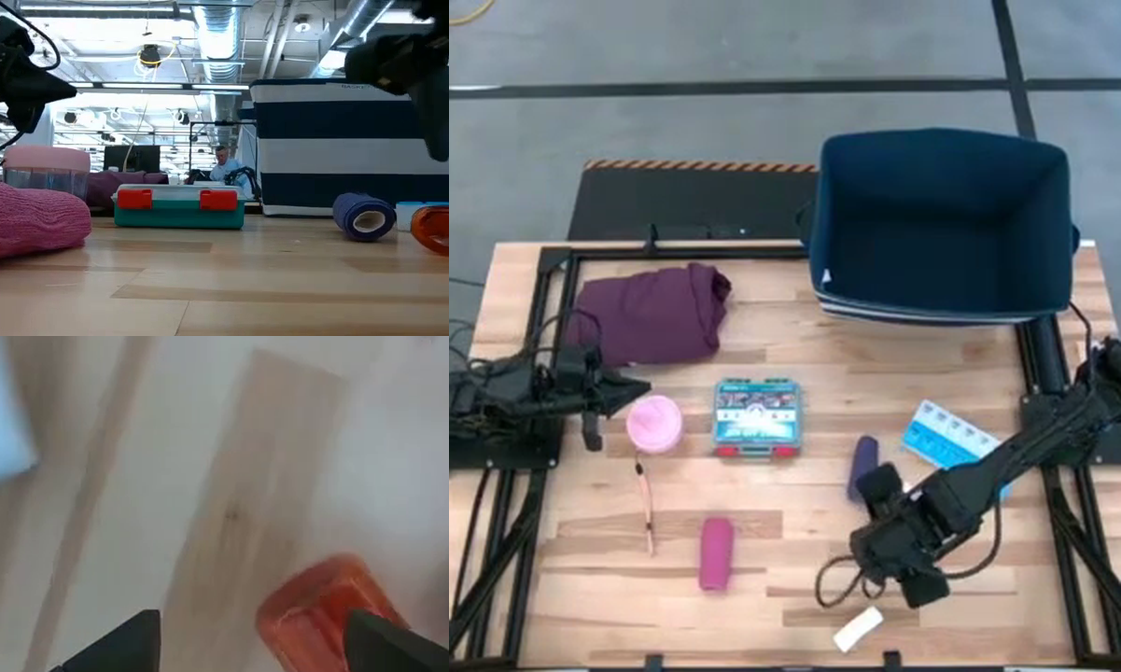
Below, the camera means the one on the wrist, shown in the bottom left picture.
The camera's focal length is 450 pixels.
- Estimate the camera's range to the red-capped vial at x=327, y=649. In cm, please. Roughly is fine. Don't use digits.
- Fifteen centimetres
- Calculate the end-effector-frame translation, excluding approach, that aligns the gripper with the red-capped vial at x=327, y=649. In cm, please. Roughly is fine. Don't use digits.
- Right by three centimetres, then down by three centimetres
